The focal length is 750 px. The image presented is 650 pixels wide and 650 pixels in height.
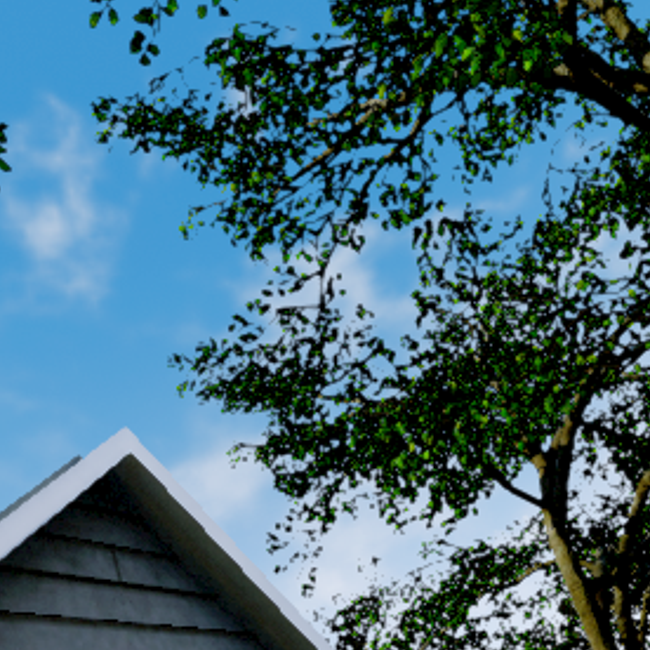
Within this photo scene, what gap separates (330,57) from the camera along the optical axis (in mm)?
7652

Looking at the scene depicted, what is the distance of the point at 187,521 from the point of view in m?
4.80

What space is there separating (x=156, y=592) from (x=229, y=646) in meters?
0.63

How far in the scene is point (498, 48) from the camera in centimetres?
630

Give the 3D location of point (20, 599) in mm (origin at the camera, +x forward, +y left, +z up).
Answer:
(3755, 1543, -1416)

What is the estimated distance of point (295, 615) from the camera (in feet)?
16.3

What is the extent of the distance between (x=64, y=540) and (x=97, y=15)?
4.21 meters

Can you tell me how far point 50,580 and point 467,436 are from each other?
5757mm

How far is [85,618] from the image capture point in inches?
157

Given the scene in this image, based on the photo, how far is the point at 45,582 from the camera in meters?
3.95

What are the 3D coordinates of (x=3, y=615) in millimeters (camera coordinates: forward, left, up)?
(3635, 1578, -1454)

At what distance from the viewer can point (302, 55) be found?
7737 mm

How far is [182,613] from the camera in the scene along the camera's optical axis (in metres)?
4.57

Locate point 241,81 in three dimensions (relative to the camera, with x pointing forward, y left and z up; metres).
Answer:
(6.65, 0.68, 1.98)

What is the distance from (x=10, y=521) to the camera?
3.65m
